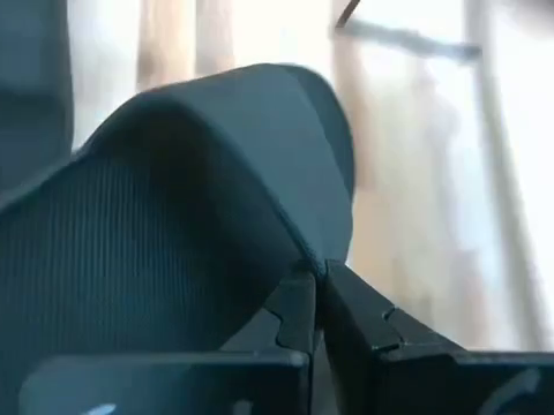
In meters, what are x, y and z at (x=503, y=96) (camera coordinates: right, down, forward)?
(0.282, -0.138, 0.461)

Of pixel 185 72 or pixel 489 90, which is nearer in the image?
pixel 185 72

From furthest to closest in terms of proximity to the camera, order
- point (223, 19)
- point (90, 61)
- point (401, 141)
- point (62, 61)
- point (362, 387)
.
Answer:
point (401, 141), point (223, 19), point (90, 61), point (62, 61), point (362, 387)

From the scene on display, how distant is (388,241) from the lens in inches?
13.52

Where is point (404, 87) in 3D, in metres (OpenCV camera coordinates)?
(0.135, -0.128, 0.396)

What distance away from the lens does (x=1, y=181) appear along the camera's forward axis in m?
0.215

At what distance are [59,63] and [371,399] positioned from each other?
0.836 ft

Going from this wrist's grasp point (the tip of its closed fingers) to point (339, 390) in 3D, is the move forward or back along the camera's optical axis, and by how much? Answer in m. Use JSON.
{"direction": "back", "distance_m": 0.028}

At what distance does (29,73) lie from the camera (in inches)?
8.35

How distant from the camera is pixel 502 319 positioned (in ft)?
1.243

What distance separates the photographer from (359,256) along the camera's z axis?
32.8 centimetres

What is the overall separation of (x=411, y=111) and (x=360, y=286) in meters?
0.352

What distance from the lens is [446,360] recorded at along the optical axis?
39 mm

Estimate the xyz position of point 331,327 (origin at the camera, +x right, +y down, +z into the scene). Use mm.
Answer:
(12, 27, 85)

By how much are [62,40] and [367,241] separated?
0.896 feet

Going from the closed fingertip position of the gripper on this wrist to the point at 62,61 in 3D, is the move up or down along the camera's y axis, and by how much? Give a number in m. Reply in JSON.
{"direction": "up", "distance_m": 0.110}

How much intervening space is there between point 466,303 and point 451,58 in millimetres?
281

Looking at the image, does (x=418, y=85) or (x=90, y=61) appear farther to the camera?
(x=418, y=85)

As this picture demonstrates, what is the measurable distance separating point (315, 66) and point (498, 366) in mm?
353

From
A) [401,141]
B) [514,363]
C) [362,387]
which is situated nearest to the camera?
[514,363]

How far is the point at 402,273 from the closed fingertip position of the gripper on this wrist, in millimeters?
258

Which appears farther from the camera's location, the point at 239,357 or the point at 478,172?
the point at 478,172

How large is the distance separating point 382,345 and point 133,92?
276 millimetres

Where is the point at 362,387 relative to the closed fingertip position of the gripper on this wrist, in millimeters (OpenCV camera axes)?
(3, 12, -44)

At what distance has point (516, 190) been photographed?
43.1 cm

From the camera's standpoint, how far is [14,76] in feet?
0.679

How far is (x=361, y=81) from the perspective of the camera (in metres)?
0.374
